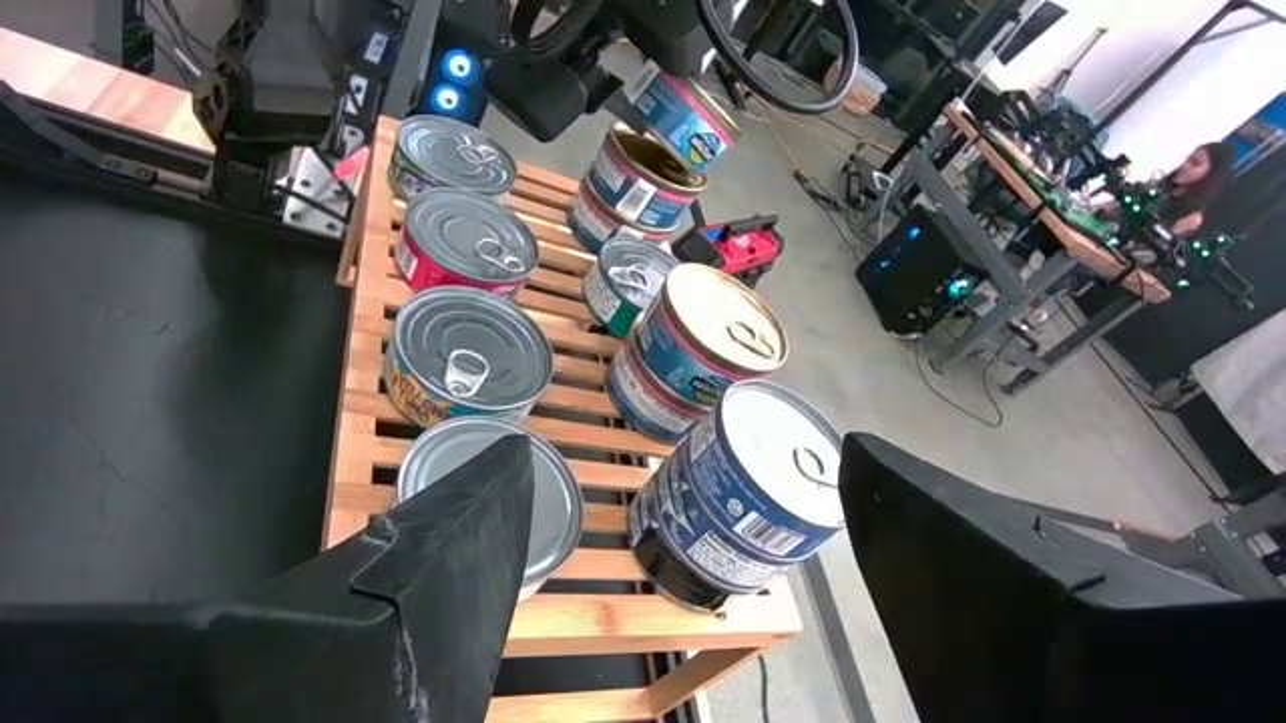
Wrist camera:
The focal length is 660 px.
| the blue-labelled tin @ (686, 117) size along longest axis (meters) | 0.069 |
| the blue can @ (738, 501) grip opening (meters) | 0.079 |
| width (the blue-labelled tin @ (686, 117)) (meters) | 0.042 |
